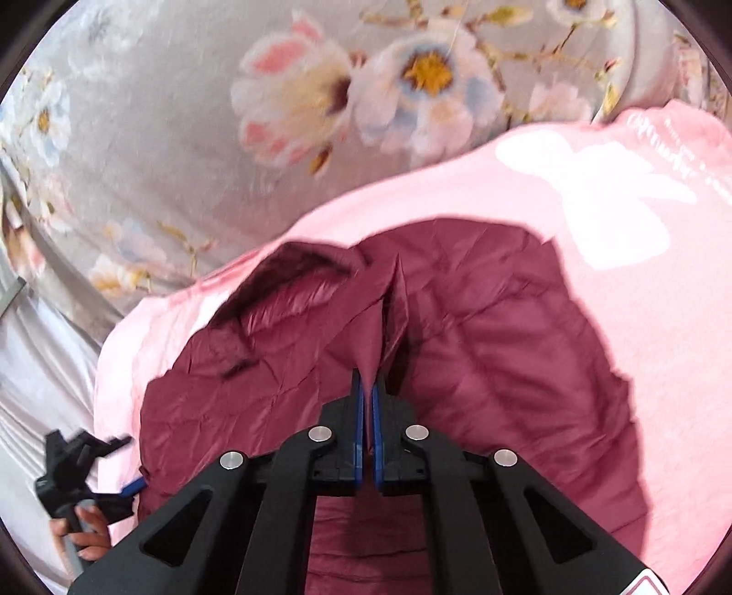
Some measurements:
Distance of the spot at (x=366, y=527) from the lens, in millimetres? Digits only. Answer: 128
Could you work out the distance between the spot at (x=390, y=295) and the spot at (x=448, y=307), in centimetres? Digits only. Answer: 7.0
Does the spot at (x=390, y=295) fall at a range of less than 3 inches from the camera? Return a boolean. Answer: False
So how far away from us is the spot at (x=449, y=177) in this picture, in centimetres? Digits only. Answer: 34.1
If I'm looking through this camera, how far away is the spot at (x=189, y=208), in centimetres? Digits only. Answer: 36.7
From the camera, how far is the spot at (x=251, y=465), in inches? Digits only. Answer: 2.6
